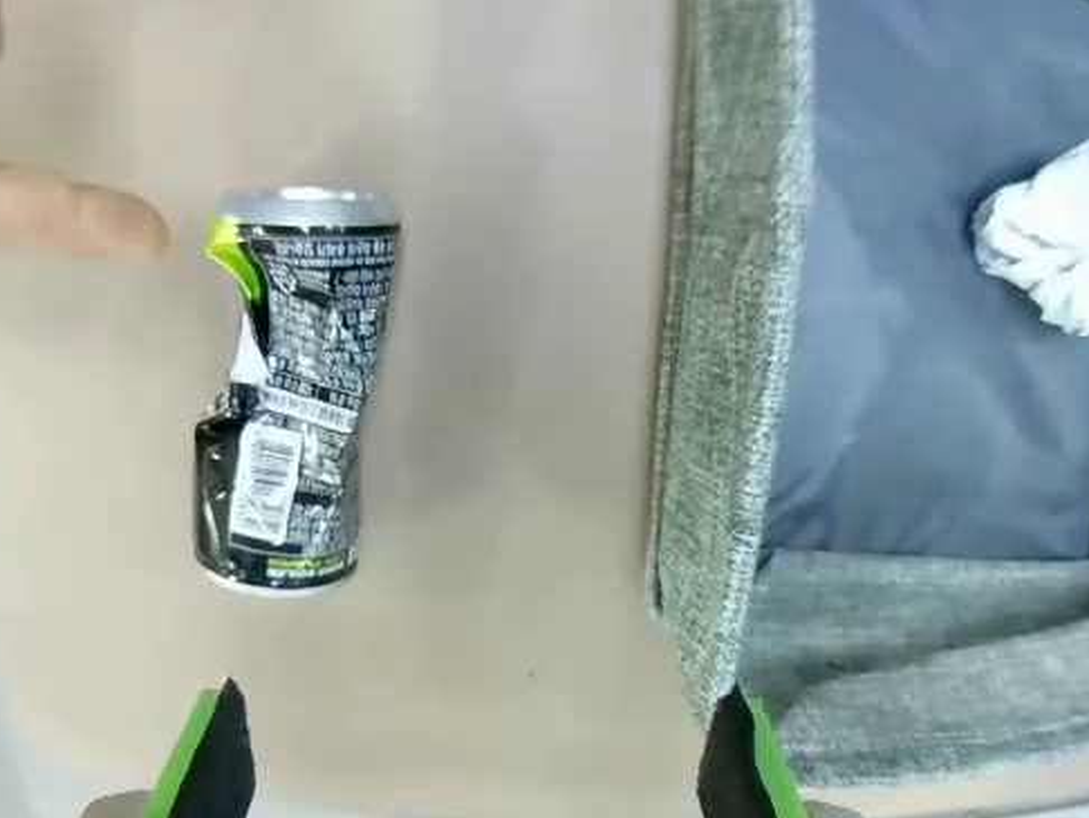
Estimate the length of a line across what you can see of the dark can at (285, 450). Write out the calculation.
Physical size ≈ 11.2 cm
Opposite edges: (272, 593), (309, 187)
Size in the image = sqrt((309 - 272)^2 + (593 - 187)^2) = 408 px
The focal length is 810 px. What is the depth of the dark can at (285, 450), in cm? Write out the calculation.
Distance from the camera = focal length * physical size / size in the image = 810 * 11.2 / 408 = 22.2 cm
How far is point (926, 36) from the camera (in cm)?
18.6
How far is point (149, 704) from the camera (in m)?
0.317
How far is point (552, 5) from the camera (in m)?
0.203
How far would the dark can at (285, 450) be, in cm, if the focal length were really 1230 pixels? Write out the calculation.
Distance from the camera = focal length * physical size / size in the image = 1230 * 11.2 / 408 = 33.8 cm
